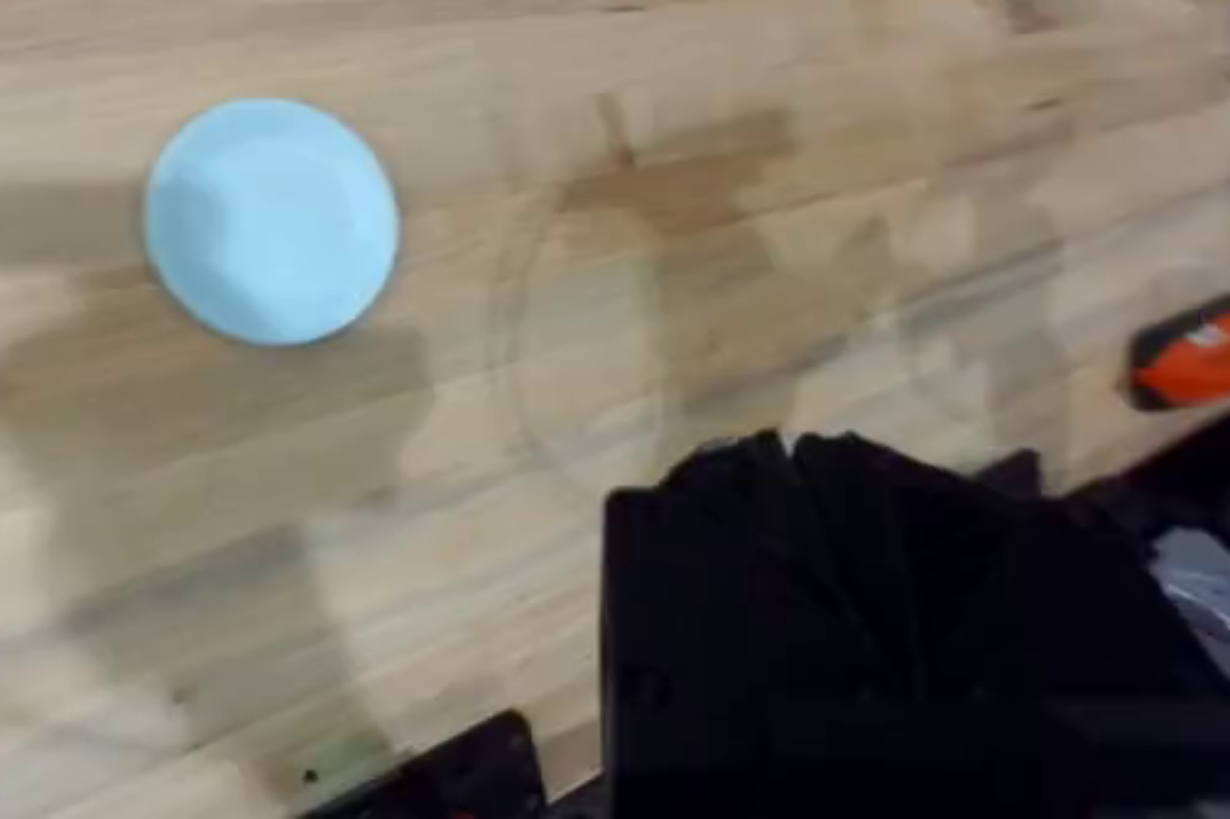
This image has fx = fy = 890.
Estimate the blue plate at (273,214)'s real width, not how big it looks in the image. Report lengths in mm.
115 mm
